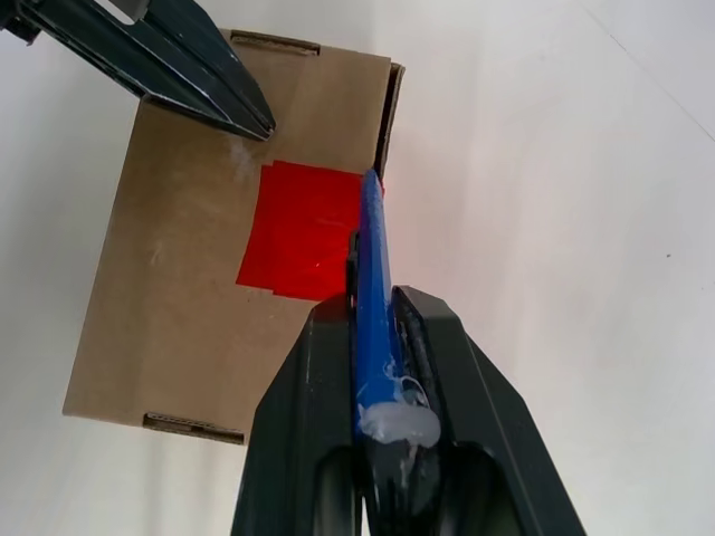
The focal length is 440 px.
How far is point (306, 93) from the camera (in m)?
0.152
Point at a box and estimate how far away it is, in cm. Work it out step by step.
Location: (182, 351)
Endpoints: (185, 433), (286, 39)
Size in pixels = sqrt((286 - 185)**2 + (433 - 39)**2) = 407 px
Actual size ~ 13.4 cm
Distance from the camera = focal length * actual size / size in pixels = 440 * 13.4 / 407 = 14.5 cm
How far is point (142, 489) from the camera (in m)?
0.192
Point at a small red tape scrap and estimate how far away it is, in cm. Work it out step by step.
Location: (306, 218)
Endpoints: (288, 296), (315, 168)
Size in pixels = sqrt((315 - 288)**2 + (296 - 168)**2) = 131 px
Actual size ~ 4.4 cm
Distance from the camera = focal length * actual size / size in pixels = 440 * 4.4 / 131 = 14.8 cm
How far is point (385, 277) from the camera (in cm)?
8.6
